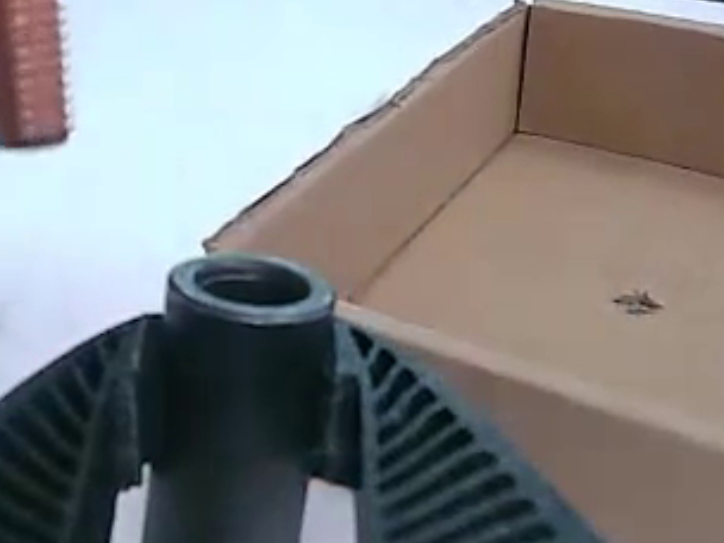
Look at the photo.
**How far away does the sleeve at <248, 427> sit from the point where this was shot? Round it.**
0.12 m

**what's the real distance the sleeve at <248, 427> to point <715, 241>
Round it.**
0.19 m

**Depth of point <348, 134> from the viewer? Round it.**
0.25 m

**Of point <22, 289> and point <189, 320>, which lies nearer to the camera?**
point <189, 320>

